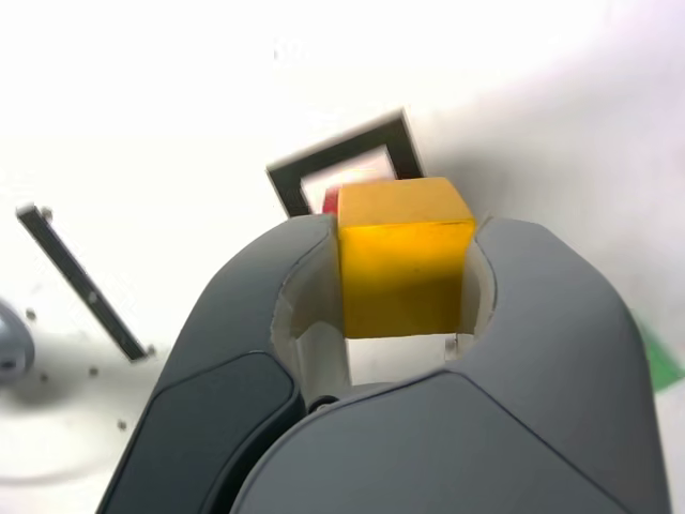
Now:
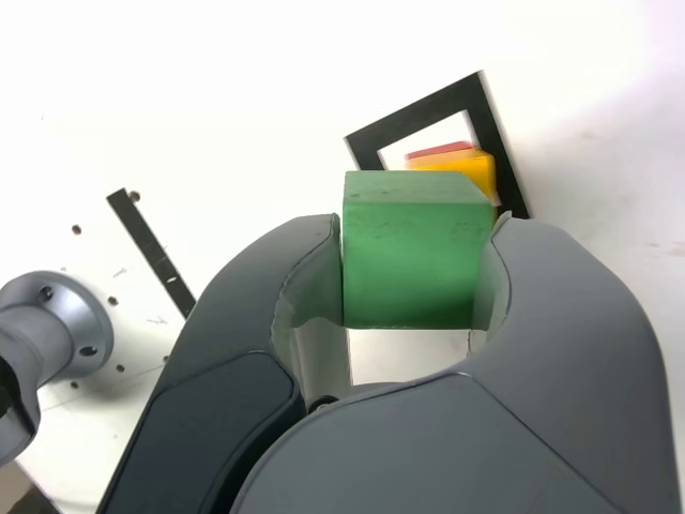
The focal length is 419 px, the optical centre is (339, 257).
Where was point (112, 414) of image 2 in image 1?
[37, 420]
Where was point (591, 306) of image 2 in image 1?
on the gripper
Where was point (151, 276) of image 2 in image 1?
[69, 292]
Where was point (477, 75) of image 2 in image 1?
[398, 113]
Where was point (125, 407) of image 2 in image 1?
[50, 413]
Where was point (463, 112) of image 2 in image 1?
[383, 146]
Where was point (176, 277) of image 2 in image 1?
[96, 294]
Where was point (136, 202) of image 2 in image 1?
[48, 219]
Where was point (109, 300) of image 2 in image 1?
[27, 314]
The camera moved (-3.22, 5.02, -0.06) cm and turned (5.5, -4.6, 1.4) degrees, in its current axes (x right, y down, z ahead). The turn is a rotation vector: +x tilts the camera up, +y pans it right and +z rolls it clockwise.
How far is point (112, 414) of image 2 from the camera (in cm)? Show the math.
Match in image 1: (37, 420)
Lens distortion: small
With the camera's turn undone = (37, 420) rotated by (-5.5, 4.6, -1.4) degrees = (78, 465)
Shift in y = 465 − 414 = 51 px
Pixels from centre = 465 − 257 = 208 px
Depth = (focal length × move down − pixels from centre × move ahead) / shift = (419 × 5.02 − 208 × (-0.06)) / 51 = (2103.38 − (-12.48)) / 51 = 2115.86 / 51 = 41.5 cm
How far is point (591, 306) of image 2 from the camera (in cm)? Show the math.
Match in image 1: it moves with the camera, so can't triangulate
Depth ≈ 7.5 cm
